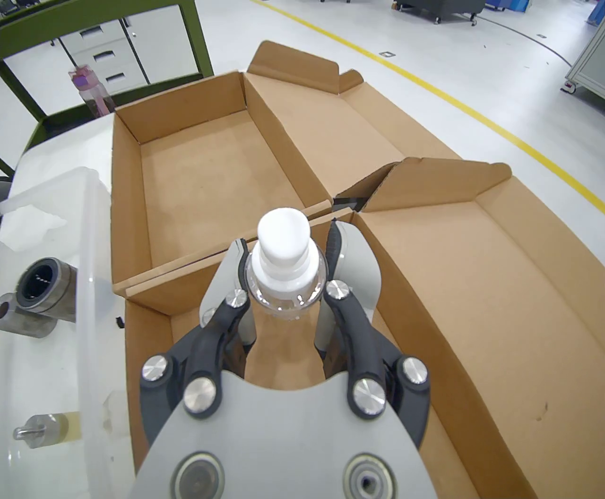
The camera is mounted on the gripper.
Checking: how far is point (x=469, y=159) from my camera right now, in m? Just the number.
1.205
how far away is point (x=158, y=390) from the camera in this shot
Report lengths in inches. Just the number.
2.5
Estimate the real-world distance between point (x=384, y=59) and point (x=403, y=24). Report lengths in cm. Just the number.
108.5
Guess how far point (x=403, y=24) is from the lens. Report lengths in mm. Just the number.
2315
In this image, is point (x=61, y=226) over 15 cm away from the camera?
yep
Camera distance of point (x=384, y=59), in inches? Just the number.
72.3
